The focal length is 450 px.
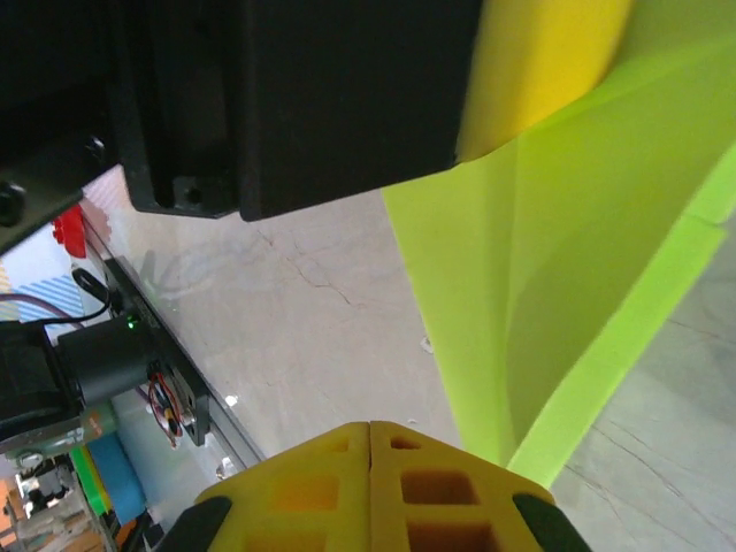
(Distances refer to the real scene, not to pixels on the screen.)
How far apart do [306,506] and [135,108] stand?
2.61 inches

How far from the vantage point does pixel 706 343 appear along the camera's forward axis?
84 mm

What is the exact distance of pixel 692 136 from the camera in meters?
0.07

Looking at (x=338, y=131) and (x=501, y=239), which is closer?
(x=338, y=131)

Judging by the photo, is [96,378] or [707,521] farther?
[96,378]

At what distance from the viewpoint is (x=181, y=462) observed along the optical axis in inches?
18.26

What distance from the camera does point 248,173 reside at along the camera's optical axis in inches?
2.66

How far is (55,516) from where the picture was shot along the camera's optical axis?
263.3 centimetres

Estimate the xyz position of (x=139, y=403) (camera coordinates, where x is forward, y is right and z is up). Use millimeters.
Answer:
(540, -269, -151)

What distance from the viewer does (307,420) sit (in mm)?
218

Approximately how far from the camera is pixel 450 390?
0.14 m

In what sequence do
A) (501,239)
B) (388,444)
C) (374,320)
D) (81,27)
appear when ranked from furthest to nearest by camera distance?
(374,320)
(501,239)
(388,444)
(81,27)

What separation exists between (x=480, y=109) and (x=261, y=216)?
36 mm

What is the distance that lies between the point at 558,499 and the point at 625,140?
92 millimetres

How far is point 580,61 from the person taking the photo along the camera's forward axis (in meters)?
0.07

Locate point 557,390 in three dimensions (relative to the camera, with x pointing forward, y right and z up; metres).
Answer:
(0.107, 0.046, -0.027)

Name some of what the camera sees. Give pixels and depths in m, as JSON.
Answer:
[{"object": "paper", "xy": [552, 288], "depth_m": 0.101}]

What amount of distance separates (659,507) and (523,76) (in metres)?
0.10
